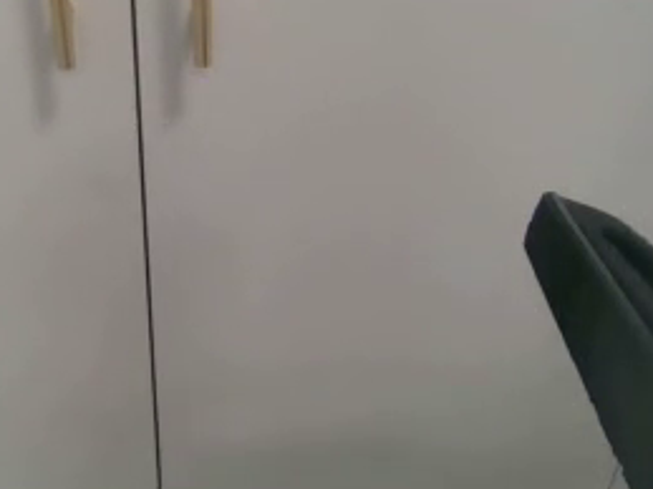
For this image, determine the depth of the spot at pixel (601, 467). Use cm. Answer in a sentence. It's about 76.8 cm away.
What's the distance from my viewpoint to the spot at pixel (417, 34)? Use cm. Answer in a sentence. That's 51.8 cm.
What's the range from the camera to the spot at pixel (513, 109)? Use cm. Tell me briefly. Estimated at 55.8 cm.
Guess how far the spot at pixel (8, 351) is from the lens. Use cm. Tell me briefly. About 59.7 cm.
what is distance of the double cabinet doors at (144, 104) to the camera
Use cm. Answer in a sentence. The camera is 50.9 cm from the double cabinet doors at (144, 104).
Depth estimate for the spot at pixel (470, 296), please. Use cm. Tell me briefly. 63.7 cm.
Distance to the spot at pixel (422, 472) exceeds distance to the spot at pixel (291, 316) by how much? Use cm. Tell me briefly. 11.9 cm farther.
